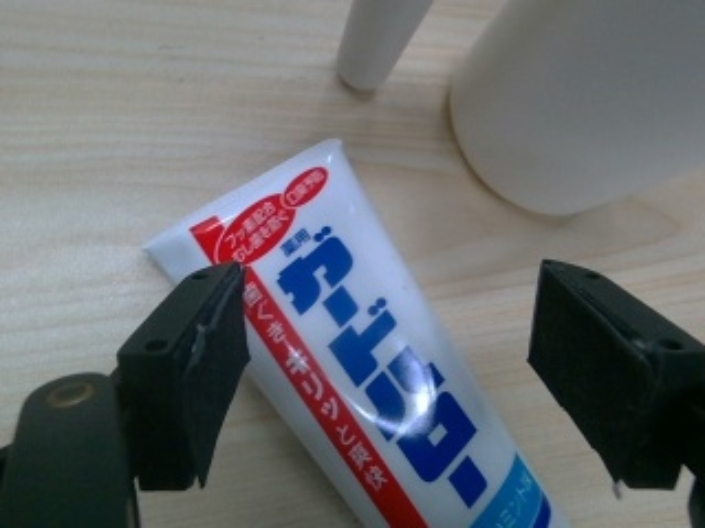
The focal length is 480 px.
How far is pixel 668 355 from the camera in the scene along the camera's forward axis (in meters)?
0.067

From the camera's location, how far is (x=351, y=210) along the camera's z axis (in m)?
0.128

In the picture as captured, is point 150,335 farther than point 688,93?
No

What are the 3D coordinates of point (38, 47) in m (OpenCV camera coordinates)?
(-0.089, -0.061, 0.132)

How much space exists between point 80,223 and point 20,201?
1.6 centimetres

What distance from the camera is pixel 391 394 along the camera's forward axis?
0.111m

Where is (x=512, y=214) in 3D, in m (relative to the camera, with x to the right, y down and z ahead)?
(0.054, -0.017, 0.163)

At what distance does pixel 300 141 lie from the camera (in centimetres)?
14.8

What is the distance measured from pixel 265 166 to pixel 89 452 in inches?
4.06

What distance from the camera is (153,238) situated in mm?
131

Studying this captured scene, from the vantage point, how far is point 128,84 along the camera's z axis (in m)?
0.137

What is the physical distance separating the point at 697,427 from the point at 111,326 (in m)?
0.126

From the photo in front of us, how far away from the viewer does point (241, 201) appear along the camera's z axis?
0.411 feet

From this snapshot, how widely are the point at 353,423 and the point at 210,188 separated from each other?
0.254 feet

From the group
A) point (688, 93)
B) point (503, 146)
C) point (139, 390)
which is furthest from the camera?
point (503, 146)

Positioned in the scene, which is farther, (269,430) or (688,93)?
(269,430)

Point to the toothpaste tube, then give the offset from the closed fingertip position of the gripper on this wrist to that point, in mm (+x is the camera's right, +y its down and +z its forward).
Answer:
(362,364), offset (-5, 16, -1)

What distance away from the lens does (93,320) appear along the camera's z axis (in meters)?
0.123
